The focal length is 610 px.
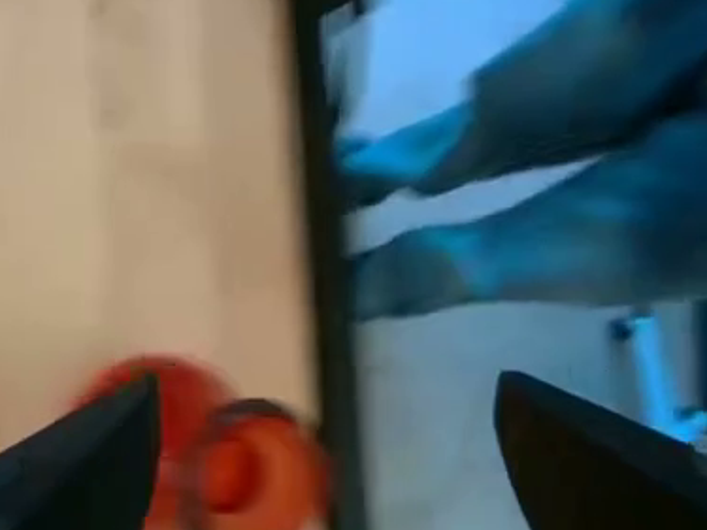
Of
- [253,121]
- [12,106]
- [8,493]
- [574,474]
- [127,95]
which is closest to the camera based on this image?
[8,493]

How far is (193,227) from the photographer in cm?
26.7

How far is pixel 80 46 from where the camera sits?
0.811ft

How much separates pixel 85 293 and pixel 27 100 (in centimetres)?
8.0

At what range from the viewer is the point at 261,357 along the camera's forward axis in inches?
10.92

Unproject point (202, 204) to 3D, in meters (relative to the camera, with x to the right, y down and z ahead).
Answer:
(-0.069, -0.027, 0.271)

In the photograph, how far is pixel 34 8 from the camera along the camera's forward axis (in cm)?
23.8

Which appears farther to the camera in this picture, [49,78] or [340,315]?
[340,315]

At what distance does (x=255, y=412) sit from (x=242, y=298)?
0.124 meters

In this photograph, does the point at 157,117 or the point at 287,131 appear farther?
the point at 287,131

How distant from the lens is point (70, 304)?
22.9 cm

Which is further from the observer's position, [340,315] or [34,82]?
[340,315]

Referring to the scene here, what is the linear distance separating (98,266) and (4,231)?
0.038 m

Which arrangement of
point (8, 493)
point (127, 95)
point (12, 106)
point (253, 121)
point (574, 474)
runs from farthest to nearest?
point (253, 121) > point (127, 95) > point (12, 106) > point (574, 474) > point (8, 493)

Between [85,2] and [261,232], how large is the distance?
125 millimetres

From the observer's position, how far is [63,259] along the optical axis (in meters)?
0.229

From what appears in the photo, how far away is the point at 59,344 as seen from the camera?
22.4cm

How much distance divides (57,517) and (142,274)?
0.199m

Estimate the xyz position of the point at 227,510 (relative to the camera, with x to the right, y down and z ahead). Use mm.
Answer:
(-32, 61, 147)

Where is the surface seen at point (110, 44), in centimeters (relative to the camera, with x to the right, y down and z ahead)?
(-10.6, -9.6, 25.6)

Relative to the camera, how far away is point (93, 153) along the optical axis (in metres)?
0.243

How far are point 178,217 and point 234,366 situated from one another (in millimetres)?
71

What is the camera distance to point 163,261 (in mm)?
255
